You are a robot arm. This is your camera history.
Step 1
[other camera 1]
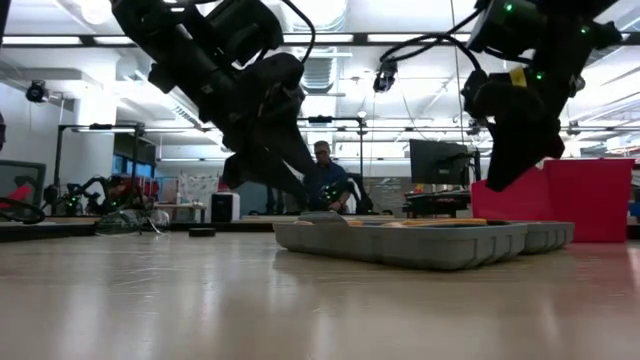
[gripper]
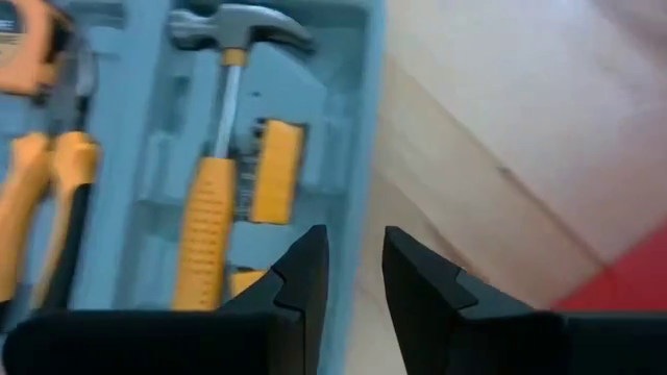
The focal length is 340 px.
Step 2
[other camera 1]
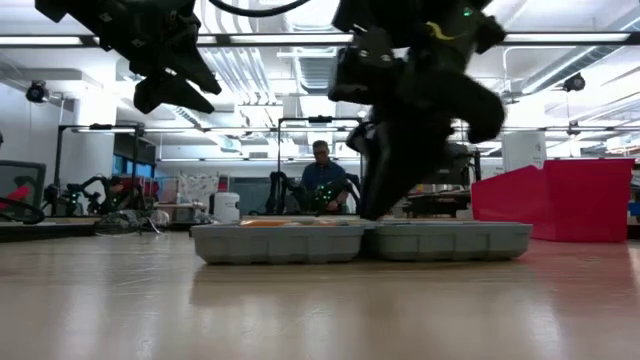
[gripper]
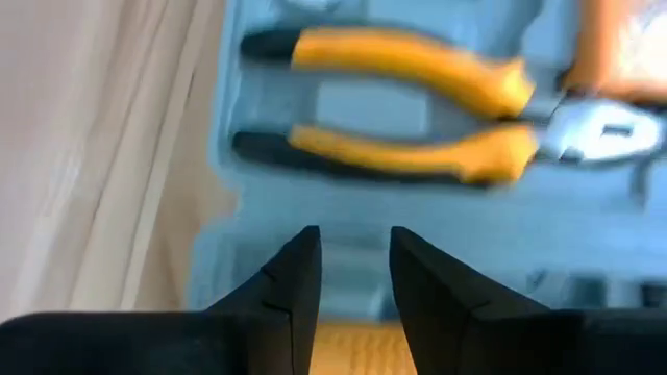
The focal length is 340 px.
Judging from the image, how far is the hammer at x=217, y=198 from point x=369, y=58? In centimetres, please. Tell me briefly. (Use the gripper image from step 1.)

About 9.7 cm.

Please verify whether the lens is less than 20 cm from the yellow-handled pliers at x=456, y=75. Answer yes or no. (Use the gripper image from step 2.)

Yes.

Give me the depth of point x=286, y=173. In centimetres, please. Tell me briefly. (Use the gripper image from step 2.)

It's about 12.6 cm away.

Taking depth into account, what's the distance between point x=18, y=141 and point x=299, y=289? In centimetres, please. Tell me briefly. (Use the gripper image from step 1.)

Straight line: 20.0 cm.

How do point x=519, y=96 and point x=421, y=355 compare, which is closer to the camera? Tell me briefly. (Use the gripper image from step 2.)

Looks like point x=421, y=355.

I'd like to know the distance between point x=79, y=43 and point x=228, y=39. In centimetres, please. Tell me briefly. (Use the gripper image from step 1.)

8.4 cm

